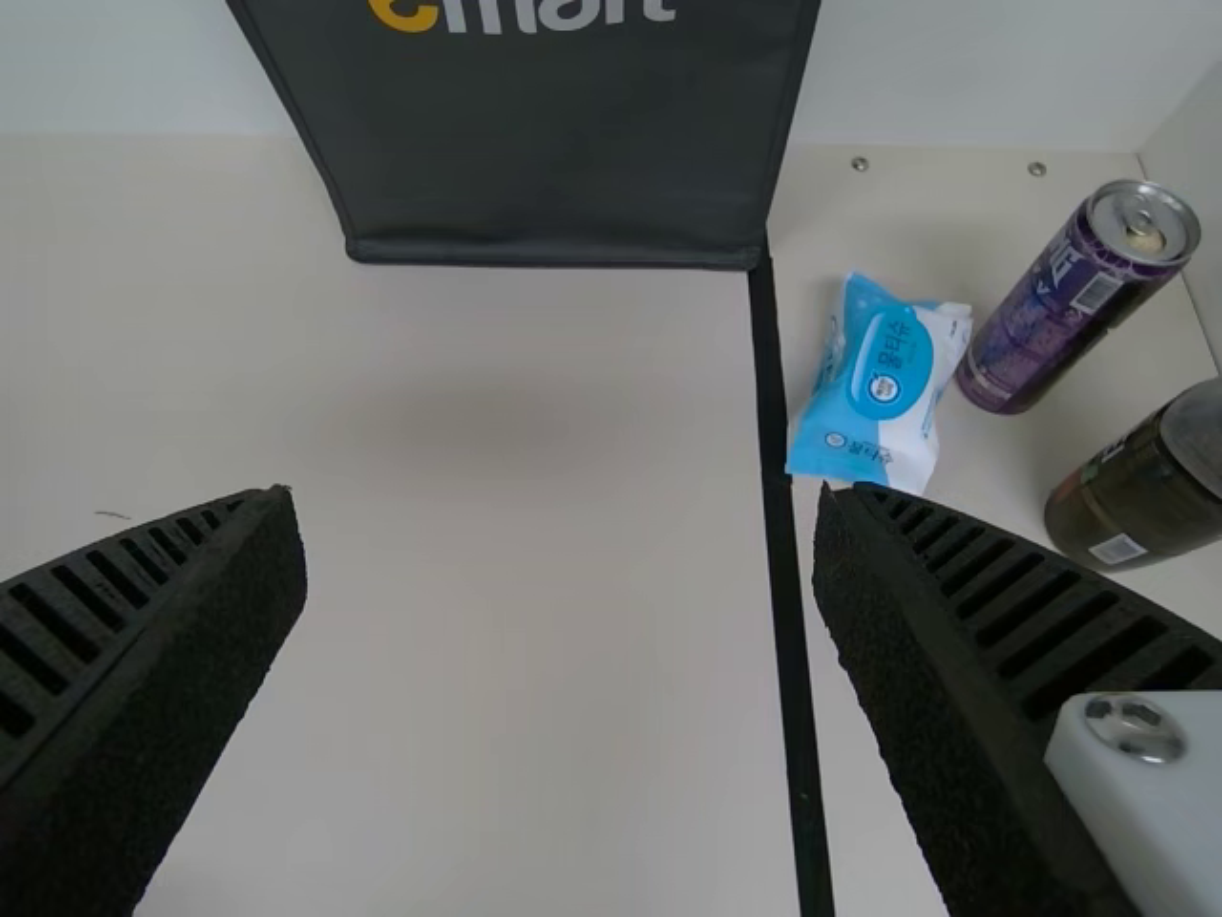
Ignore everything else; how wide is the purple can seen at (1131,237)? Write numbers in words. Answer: five centimetres
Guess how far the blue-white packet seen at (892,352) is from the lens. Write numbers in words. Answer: forty-five centimetres
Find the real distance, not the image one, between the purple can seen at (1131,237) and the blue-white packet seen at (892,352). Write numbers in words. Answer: thirteen centimetres
